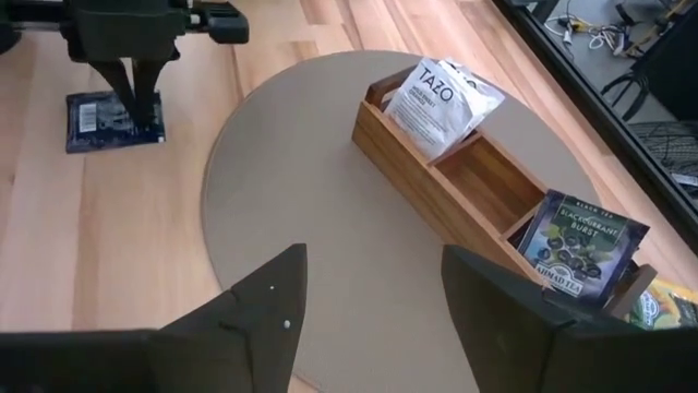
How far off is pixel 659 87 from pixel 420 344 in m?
2.396

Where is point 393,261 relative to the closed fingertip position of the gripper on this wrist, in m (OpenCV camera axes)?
(0.027, 0.032, 0.177)

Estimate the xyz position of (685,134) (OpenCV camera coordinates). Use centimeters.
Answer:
(100.0, -19.0, 103.7)

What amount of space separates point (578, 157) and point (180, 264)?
40.7 cm

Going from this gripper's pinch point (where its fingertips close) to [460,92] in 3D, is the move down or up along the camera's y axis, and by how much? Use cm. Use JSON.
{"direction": "up", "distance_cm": 10.0}

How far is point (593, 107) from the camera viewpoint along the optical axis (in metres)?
0.415

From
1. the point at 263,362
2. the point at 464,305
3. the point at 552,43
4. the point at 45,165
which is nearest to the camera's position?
the point at 263,362

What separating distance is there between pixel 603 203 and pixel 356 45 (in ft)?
1.049

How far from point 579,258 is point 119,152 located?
37.2cm

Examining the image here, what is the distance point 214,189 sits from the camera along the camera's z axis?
0.294m

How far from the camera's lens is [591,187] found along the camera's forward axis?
0.362 m

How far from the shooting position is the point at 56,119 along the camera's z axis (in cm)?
30.5

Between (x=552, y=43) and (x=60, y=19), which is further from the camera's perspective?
(x=552, y=43)

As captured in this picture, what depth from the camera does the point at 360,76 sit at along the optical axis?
393 mm

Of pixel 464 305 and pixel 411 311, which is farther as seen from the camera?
pixel 411 311

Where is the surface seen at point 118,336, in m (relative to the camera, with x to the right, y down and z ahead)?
(-0.023, 0.014, 0.035)

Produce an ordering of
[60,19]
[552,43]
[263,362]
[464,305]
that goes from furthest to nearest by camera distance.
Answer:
[552,43], [60,19], [464,305], [263,362]

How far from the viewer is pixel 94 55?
220 millimetres

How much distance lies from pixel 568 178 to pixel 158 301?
39.1 cm

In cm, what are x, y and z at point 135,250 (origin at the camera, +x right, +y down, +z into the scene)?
(-15.6, 3.8, 26.0)

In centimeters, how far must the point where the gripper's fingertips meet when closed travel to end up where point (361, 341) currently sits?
16.4

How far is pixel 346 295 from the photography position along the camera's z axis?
0.873 ft

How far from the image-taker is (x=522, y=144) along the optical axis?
0.379m

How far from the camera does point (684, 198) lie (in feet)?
1.162

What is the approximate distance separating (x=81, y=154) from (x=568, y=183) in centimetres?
45.4

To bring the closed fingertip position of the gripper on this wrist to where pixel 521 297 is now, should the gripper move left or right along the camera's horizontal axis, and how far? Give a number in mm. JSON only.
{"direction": "right", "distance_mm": 24}

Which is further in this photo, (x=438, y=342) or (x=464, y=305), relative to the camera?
(x=438, y=342)
